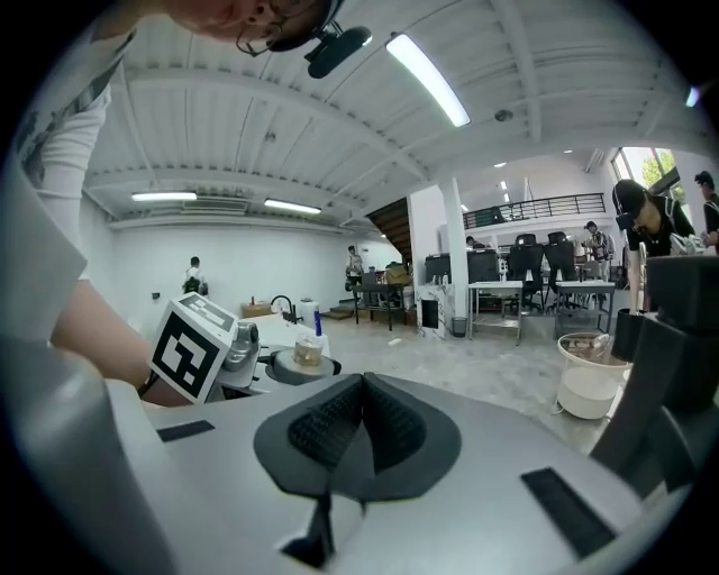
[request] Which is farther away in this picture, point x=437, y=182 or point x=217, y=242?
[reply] Of the two, point x=437, y=182 and point x=217, y=242, the farther is point x=217, y=242.
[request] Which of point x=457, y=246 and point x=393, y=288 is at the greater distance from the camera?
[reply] Of the pair point x=457, y=246 and point x=393, y=288, the one farther out is point x=393, y=288.
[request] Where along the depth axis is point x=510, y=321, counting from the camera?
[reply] The picture puts point x=510, y=321 at a depth of 2.11 metres.
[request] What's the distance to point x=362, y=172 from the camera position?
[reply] Point x=362, y=172 is at a depth of 2.95 metres.
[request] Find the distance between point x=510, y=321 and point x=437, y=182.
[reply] Measured in 3D, the distance from point x=510, y=321 to point x=437, y=182 is 2.81 metres.
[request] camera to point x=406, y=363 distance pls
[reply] The camera sees point x=406, y=363 at a depth of 2.07 metres.
